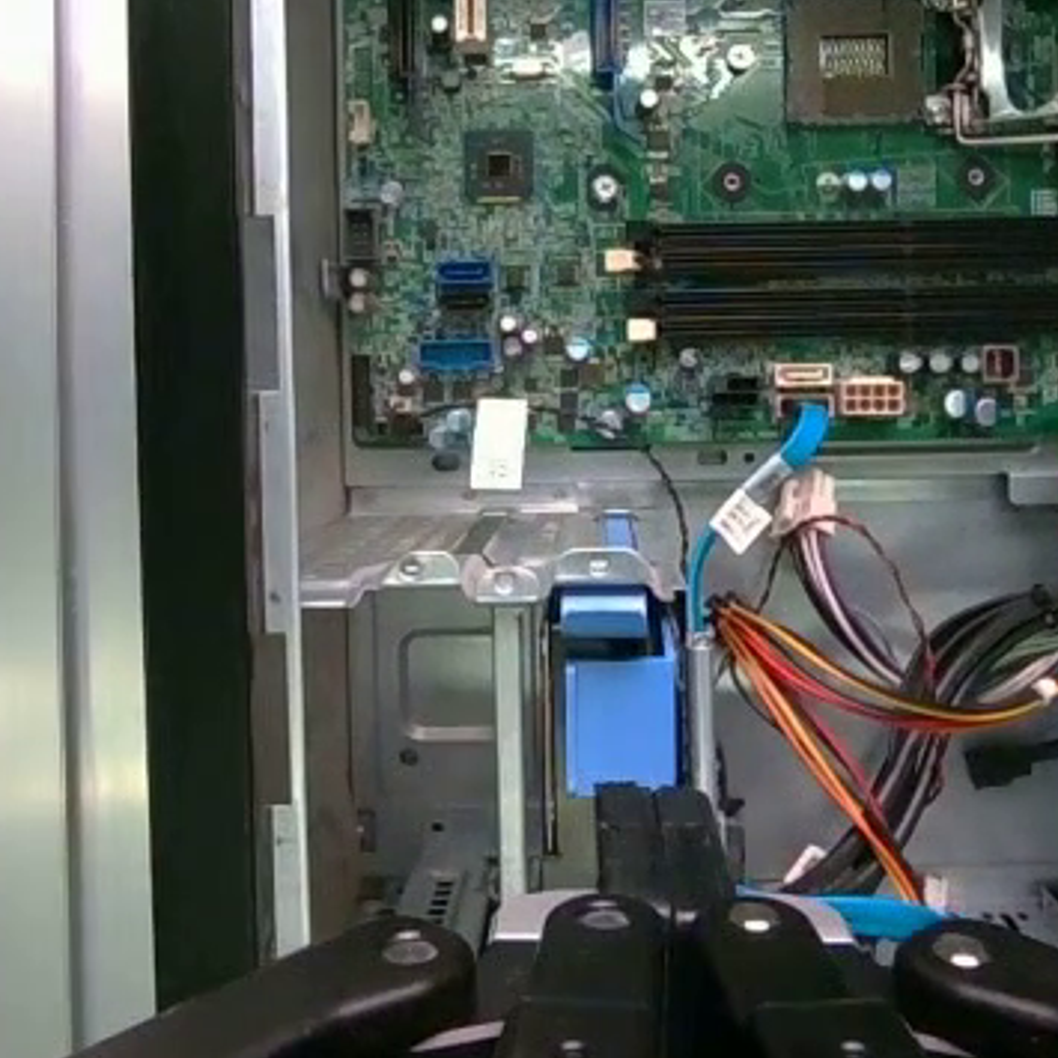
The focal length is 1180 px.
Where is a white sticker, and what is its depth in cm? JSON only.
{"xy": [502, 415], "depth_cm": 31.0}
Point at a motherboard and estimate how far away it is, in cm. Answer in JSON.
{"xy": [675, 198], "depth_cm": 36.3}
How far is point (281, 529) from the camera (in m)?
0.217
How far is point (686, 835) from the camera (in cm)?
14.2
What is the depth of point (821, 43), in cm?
36.1
